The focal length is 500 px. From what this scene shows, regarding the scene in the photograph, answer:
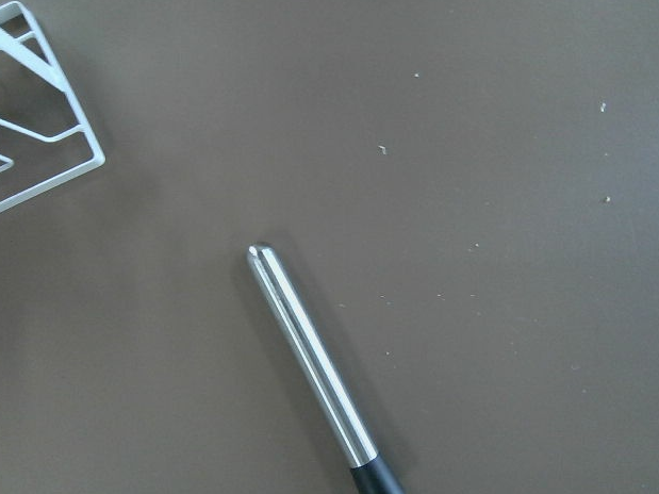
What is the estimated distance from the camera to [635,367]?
0.370 metres

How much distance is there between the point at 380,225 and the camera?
0.364m

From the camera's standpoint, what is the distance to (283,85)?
1.189ft

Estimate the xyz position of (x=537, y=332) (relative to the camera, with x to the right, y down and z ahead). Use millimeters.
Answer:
(154, 64, 368)

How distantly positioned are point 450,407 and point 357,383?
0.234 feet

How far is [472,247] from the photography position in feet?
1.203

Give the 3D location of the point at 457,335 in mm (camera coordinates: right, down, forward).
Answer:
(94, 66, 365)

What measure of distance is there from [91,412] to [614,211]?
41.2 cm

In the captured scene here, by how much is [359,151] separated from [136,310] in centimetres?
19.8

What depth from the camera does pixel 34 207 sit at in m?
0.353

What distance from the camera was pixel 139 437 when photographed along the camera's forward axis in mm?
353

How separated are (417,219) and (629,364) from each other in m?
0.193

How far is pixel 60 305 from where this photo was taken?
0.353 metres

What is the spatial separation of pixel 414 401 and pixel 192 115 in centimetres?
26.5

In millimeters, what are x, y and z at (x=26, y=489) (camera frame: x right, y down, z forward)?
(-218, 174, 350)

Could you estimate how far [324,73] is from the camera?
0.364 m

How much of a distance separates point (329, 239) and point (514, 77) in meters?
0.183

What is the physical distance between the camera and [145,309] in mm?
356
